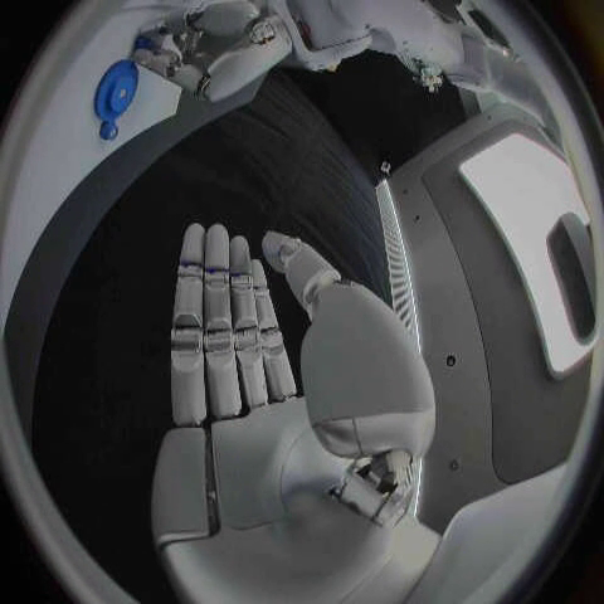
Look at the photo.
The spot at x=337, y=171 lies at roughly 159 cm from the camera.
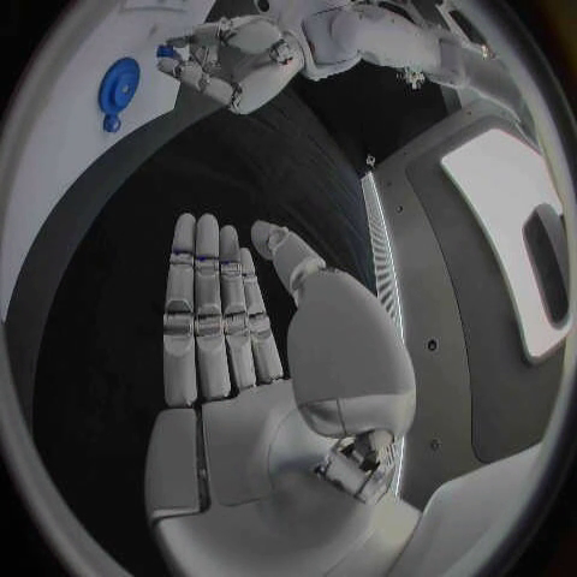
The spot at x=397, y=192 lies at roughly 182 cm from the camera.
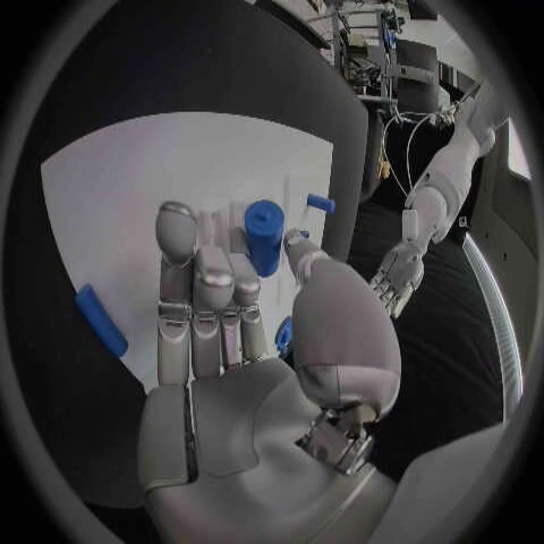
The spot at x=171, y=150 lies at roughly 9 cm from the camera.
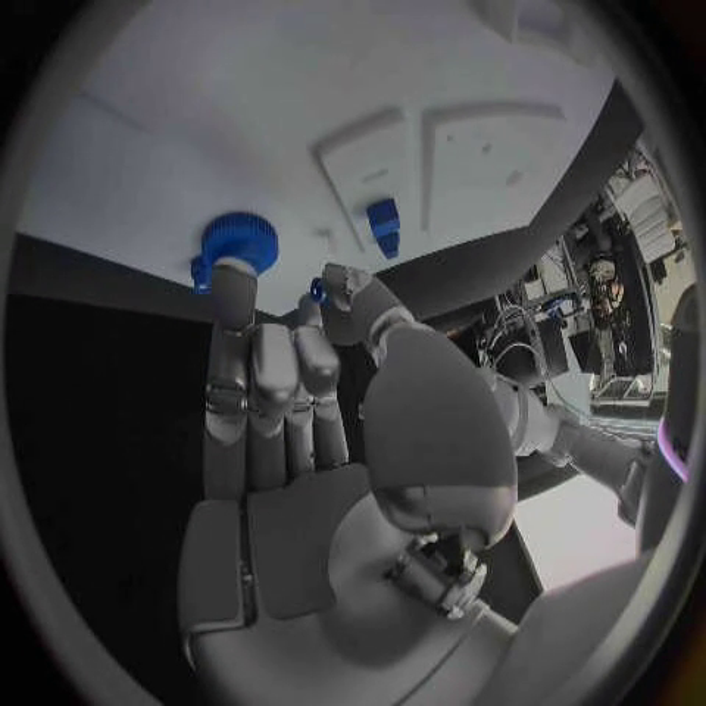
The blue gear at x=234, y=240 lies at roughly 12 cm from the camera.
